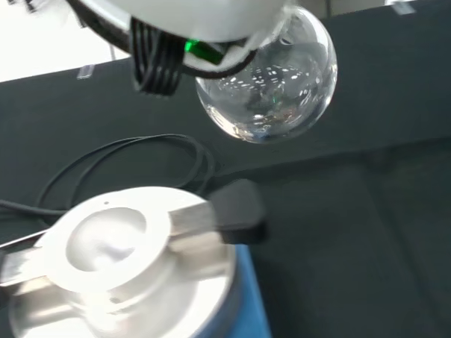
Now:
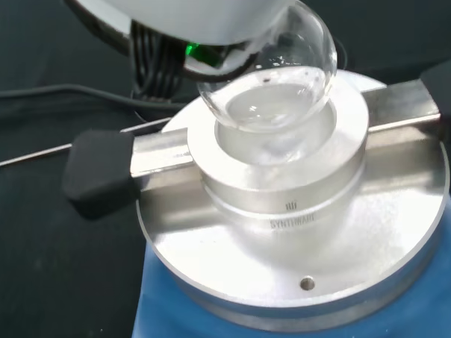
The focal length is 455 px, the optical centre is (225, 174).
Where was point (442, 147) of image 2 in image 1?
[228, 246]
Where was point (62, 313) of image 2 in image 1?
out of view
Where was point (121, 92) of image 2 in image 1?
[28, 202]
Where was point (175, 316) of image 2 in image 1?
out of view
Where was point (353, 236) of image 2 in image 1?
[165, 316]
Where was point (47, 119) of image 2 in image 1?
out of view
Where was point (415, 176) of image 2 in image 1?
[212, 267]
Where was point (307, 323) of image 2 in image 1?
out of view
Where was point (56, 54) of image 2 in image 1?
out of view
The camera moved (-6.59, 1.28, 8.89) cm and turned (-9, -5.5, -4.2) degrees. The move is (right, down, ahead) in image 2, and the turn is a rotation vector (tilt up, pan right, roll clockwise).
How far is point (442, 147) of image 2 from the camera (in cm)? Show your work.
Same point in image 1: (228, 246)
Lens distortion: small
Without the rotation = (228, 246) rotated by (9, 5.5, 4.2) degrees = (269, 176)
Shift in x = 269 − 442 = -173 px
Pixels from centre = 269 − 225 = 44 px
Depth = (focal length × move right − pixels from centre × move ahead) / shift = (455 × (-6.59) − 44 × 8.89) / (-173) = (-2998.45 − 391.16) / (-173) = -3389.61 / (-173) = 19.6 cm
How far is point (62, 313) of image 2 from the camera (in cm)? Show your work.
Same point in image 1: out of view, so can't triangulate
Depth ≈ 28.3 cm
